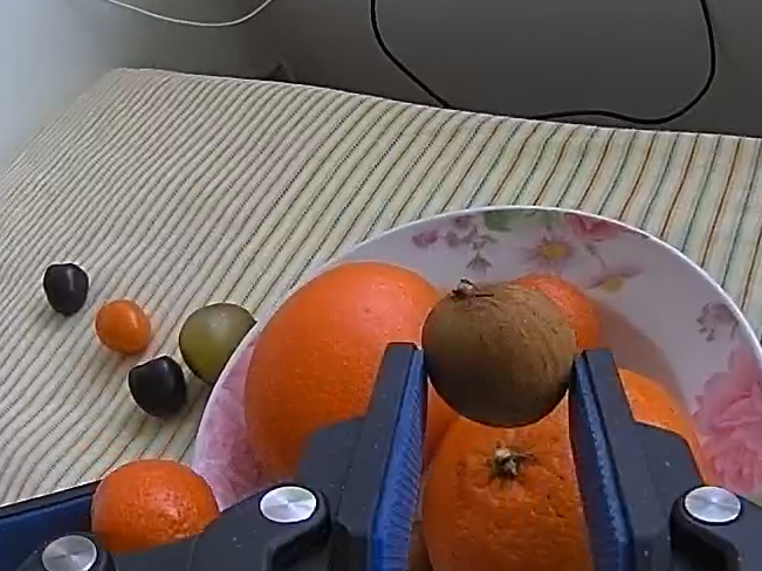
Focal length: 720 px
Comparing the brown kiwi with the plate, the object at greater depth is the plate.
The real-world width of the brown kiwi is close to 2.6 cm.
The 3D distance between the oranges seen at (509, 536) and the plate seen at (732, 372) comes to 8.8 cm.
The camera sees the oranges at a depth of 14.1 cm.
